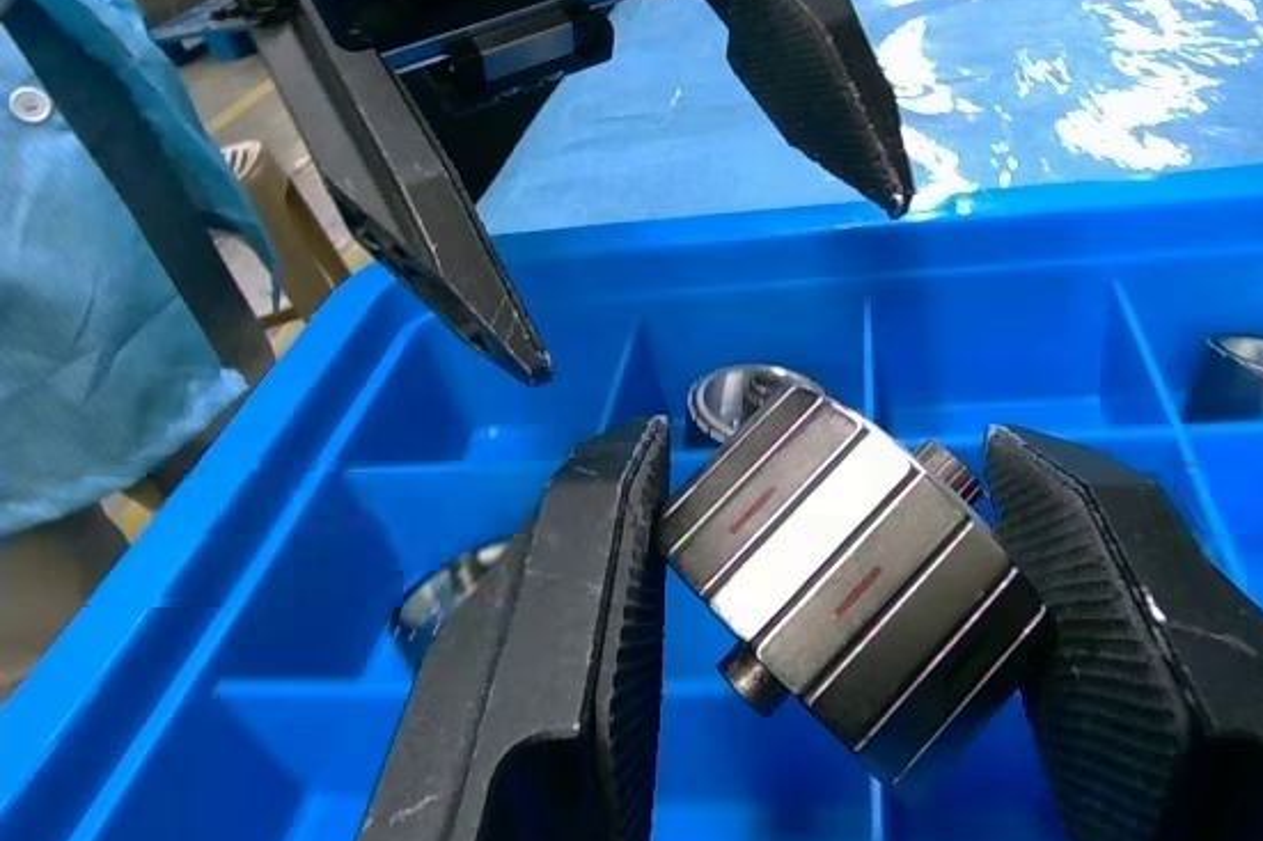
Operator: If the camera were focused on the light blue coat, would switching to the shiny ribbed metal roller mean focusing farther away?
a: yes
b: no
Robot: b
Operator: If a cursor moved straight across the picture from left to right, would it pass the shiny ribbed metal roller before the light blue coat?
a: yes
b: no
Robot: b
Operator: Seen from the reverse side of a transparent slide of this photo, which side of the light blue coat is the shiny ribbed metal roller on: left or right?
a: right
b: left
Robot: b
